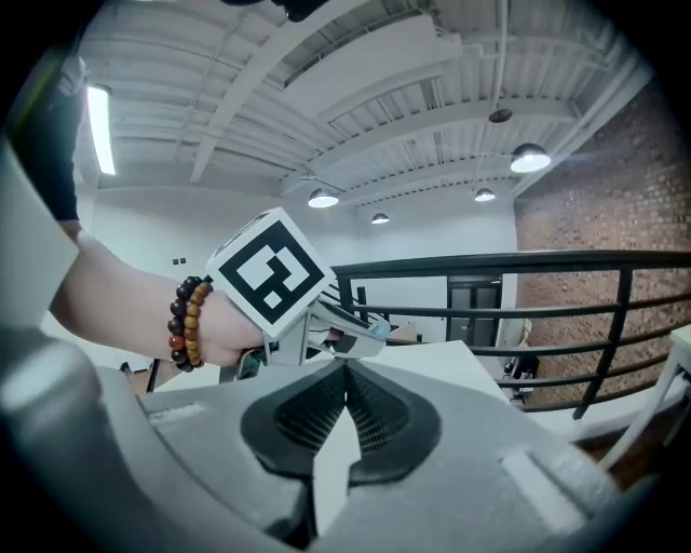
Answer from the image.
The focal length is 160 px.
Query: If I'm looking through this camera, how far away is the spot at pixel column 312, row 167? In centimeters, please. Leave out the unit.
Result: 284.7
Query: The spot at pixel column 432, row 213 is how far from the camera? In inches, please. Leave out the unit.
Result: 204.1
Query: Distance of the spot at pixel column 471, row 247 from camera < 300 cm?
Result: No
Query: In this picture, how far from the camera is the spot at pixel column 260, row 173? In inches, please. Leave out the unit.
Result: 115.3
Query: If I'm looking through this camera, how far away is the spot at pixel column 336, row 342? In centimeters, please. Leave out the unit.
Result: 15.1
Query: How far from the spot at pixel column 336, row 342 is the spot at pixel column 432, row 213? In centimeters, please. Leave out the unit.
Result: 634.7
